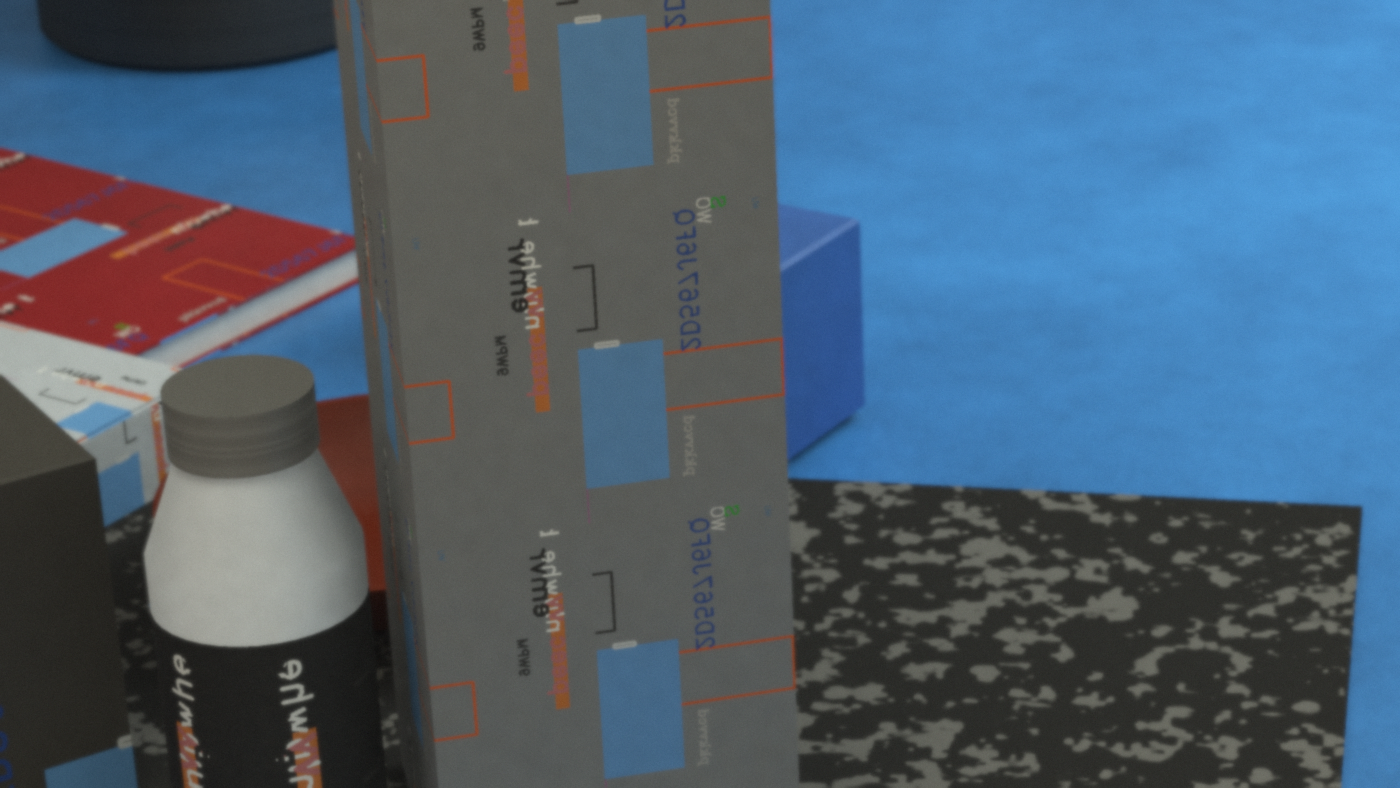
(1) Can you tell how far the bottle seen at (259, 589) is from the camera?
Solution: about 68.6 cm
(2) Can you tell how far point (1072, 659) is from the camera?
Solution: about 81.1 cm
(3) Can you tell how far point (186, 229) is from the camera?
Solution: about 105.7 cm
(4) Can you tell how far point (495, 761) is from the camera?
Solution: about 70.4 cm
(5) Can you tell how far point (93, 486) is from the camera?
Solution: about 74.4 cm
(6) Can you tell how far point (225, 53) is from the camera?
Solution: about 121.9 cm
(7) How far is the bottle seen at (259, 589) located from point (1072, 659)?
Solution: about 21.3 cm
